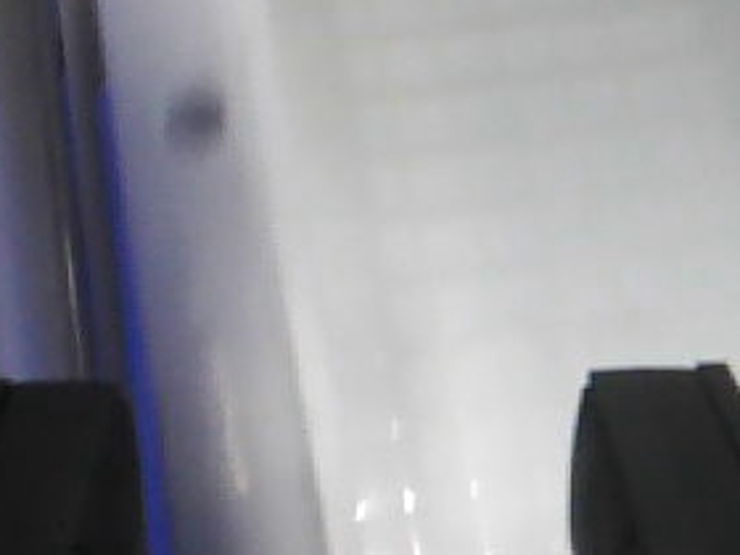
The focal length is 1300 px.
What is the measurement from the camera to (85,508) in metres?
0.098

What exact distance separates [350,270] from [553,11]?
0.347 feet

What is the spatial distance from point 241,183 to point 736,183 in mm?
272

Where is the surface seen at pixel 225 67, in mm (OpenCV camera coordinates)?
(-17, -25, 155)

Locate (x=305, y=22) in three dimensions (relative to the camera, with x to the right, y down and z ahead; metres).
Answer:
(-0.020, -0.077, 0.391)

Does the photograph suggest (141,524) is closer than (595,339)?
Yes

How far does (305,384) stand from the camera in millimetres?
154

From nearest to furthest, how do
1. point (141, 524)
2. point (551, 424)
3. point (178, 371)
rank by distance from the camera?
point (141, 524), point (178, 371), point (551, 424)

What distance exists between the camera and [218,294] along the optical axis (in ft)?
0.492

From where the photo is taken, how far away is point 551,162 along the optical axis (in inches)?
15.36

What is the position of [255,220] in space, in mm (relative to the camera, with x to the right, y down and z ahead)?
(-13, -7, 152)

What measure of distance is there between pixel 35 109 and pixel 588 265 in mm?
162

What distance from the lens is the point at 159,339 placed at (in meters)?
0.149

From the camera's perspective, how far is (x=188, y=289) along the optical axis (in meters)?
0.149

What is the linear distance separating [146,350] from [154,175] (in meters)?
0.020

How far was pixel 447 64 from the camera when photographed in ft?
1.293

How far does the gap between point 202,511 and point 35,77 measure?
0.203 meters

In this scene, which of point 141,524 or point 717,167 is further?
point 717,167

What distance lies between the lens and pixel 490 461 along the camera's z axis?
0.362 m

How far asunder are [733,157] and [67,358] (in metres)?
0.206

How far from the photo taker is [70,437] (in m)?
0.103

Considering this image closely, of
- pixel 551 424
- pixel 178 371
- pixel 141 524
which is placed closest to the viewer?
pixel 141 524
